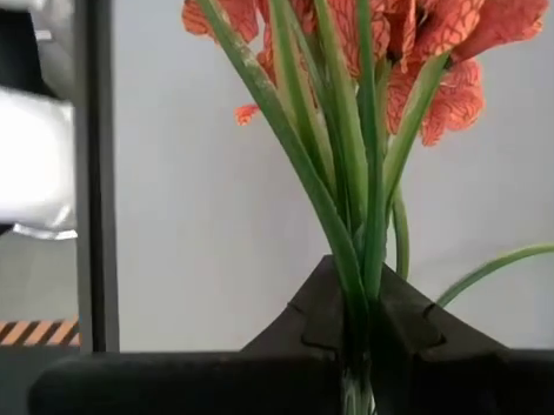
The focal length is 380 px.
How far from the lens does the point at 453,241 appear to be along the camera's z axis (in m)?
0.155

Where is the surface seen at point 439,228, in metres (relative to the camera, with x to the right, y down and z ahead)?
(0.069, 0.009, 0.155)

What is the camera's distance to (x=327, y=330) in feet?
0.204

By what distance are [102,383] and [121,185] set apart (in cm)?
14.7

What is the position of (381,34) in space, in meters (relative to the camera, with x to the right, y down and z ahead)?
(0.026, -0.043, 0.091)

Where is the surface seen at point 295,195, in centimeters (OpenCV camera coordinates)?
(0.9, -0.5, 16.3)

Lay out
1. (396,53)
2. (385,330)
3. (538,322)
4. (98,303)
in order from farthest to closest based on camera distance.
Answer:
(98,303) > (538,322) > (396,53) > (385,330)

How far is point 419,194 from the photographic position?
0.156m

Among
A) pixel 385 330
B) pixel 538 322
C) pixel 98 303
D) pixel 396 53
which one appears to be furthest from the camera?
pixel 98 303

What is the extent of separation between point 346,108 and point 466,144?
0.090m

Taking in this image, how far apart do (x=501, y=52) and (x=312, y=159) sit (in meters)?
0.116

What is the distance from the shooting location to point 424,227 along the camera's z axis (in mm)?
157

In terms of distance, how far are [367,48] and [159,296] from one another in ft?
0.444

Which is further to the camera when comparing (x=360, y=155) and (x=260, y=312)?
(x=260, y=312)

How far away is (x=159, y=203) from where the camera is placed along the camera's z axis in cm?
17.0

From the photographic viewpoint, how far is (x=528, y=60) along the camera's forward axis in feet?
0.484

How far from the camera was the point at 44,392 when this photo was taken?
0.121 ft

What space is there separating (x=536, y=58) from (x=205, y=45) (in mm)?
139

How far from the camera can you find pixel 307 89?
91 mm

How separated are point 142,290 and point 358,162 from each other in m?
0.124

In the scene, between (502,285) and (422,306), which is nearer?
(422,306)

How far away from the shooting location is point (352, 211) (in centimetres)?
9.0

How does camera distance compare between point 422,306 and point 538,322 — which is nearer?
point 422,306
